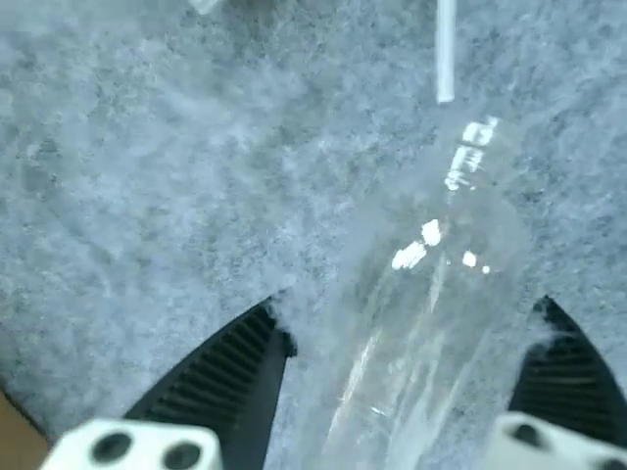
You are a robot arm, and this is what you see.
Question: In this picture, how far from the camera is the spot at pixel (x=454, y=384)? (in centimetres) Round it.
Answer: Approximately 15 cm.

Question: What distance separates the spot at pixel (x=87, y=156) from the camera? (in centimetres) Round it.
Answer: Close to 12 cm.

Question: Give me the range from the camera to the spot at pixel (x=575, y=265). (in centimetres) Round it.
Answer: About 13 cm.

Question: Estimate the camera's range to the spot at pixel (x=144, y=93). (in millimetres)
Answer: The spot at pixel (x=144, y=93) sits about 114 mm away.

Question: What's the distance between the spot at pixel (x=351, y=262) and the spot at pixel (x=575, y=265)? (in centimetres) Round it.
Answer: Straight line: 7 cm.

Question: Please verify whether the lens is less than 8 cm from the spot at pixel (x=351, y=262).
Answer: nope

